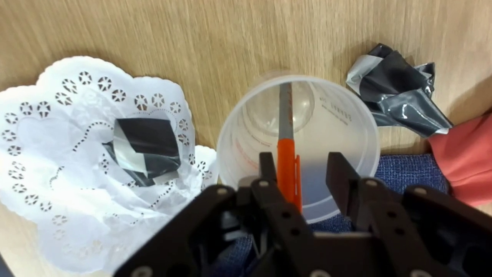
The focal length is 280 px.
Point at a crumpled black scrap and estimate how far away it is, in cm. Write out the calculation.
Location: (395, 80)
Edges: (348, 73), (437, 106)
Span in the image = sqrt((437 - 348)^2 + (106 - 73)^2) = 95 px
Physical span ≈ 7.6 cm
Distance from the camera = focal length * physical span / span in the image = 280 * 7.6 / 95 = 22.4 cm
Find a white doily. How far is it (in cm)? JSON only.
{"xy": [49, 142], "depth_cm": 26.0}
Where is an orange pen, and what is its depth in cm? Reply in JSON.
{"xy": [286, 162], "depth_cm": 17.9}
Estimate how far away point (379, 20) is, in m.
0.23
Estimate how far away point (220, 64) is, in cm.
24.3
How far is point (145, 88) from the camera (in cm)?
25.0
